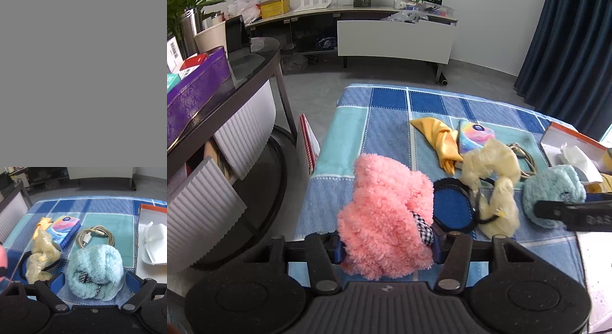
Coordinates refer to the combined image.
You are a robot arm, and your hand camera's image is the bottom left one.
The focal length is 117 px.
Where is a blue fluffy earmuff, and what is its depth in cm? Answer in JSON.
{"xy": [96, 270], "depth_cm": 12.0}
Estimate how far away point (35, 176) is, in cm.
111.9
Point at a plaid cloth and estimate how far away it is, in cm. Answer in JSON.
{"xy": [107, 206], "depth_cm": 28.3}
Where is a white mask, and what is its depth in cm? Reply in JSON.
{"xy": [166, 244], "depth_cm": 13.2}
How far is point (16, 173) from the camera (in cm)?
99.0
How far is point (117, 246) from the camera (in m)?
0.205
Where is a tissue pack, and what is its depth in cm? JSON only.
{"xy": [65, 231], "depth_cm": 20.8}
